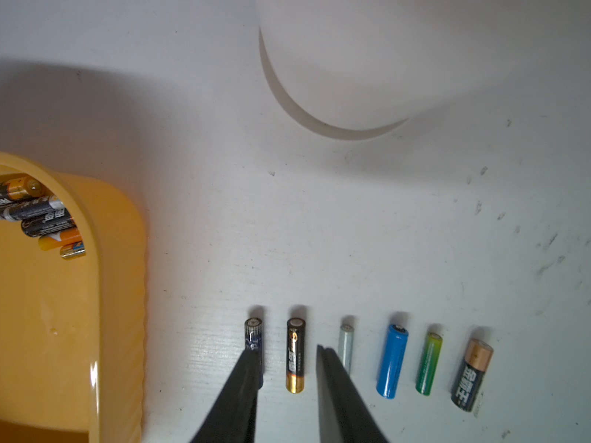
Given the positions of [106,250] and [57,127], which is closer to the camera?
[106,250]

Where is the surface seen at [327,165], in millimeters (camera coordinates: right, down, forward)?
(23, -37, 179)

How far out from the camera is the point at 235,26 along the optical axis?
6.52 inches

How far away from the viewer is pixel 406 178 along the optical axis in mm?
183

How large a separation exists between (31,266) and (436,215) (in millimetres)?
300

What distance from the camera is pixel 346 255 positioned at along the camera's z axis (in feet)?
0.61

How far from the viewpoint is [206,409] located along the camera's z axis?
19.6 cm

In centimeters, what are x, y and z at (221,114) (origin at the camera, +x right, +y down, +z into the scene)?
(-5.2, -7.0, 17.2)

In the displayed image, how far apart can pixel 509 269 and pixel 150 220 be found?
0.27 m

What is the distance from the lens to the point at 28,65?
0.533 feet

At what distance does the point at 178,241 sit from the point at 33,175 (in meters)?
0.09

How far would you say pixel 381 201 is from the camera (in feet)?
0.60

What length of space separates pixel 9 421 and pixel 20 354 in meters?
0.06

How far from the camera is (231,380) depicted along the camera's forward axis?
0.07 meters

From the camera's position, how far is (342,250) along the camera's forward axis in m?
0.19

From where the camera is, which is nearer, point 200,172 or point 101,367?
point 101,367

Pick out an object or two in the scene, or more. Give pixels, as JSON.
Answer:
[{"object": "storage box", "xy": [122, 288]}]

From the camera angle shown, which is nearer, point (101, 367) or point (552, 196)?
point (101, 367)
